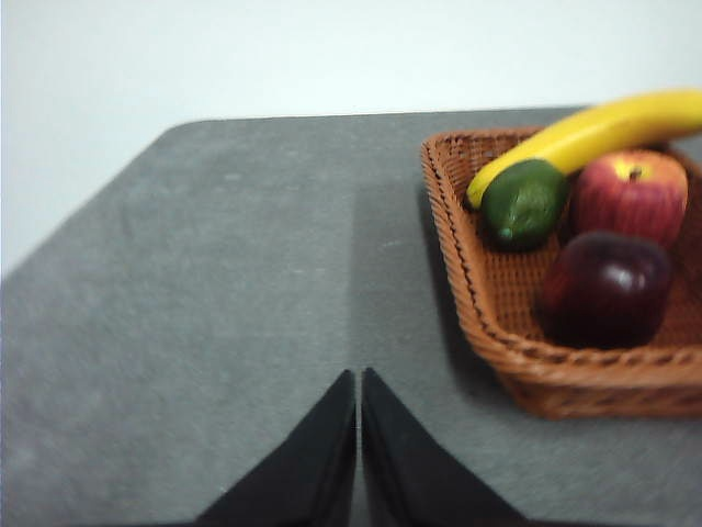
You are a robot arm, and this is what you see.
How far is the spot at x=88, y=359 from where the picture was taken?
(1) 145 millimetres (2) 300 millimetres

2

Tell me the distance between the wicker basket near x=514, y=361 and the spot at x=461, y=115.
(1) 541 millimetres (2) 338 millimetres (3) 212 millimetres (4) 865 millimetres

1

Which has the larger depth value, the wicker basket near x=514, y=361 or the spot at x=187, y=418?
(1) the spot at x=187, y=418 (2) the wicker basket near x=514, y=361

1

